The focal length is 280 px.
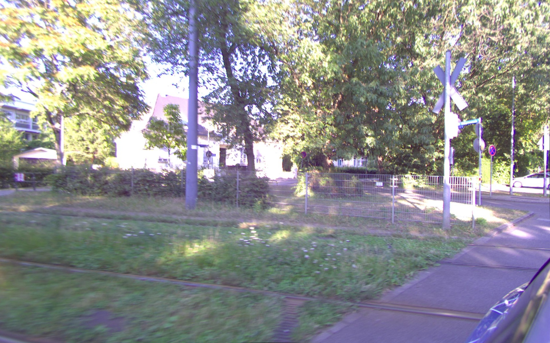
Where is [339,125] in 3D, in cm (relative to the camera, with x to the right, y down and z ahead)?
(314, -189, 1311)

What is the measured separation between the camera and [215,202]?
975 centimetres

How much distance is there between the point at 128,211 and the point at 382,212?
8.01 metres

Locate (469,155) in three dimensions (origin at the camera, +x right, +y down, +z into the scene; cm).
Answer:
(1909, -122, 2742)

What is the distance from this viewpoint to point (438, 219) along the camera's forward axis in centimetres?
798

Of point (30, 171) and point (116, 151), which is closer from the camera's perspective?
point (30, 171)

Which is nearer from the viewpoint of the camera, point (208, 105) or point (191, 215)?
point (191, 215)

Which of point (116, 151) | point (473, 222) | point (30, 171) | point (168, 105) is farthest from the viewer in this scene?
point (116, 151)

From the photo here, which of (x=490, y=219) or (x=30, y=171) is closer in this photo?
(x=490, y=219)

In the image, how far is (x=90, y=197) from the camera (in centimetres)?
1167

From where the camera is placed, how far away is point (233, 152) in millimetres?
14856

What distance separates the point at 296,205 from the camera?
10.4m

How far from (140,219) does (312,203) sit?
231 inches

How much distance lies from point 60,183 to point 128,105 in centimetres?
783

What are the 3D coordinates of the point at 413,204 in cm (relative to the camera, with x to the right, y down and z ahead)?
(544, 132, 1089)

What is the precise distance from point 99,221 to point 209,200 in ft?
12.7

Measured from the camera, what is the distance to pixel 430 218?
825 cm

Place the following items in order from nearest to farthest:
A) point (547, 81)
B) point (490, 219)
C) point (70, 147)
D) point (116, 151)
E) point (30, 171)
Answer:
point (490, 219)
point (547, 81)
point (30, 171)
point (70, 147)
point (116, 151)

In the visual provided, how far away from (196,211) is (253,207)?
5.78 ft

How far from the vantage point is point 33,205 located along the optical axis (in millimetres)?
9712

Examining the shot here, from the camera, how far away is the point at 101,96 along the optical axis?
18901mm

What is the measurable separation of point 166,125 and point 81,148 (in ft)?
76.6

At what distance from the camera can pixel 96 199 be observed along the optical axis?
11359 millimetres
